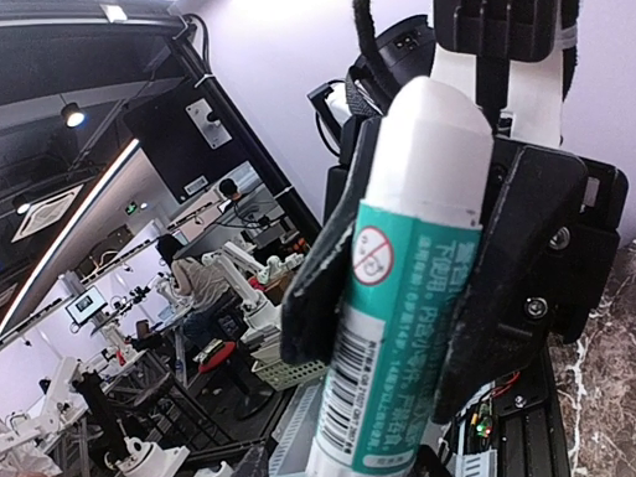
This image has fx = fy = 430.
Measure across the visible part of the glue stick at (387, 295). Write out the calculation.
True size ≈ 1.9 cm
Opposite edges: (346, 284), (452, 312)
Size in pixels = sqrt((452 - 346)^2 + (312 - 284)^2) = 110 px
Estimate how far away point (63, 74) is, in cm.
299.6
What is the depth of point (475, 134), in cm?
6.7
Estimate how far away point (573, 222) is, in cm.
11.7
